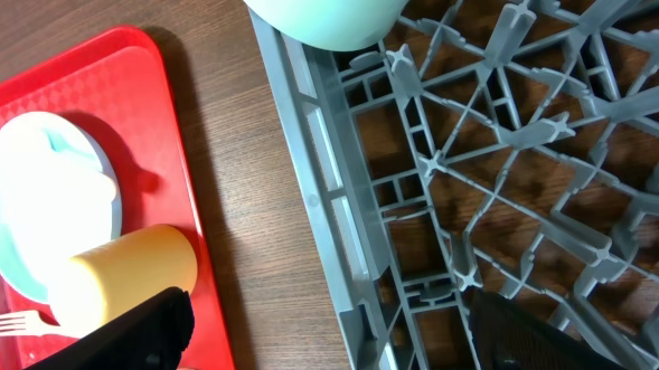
gripper nearer the red tray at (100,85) vs the yellow cup = yellow cup
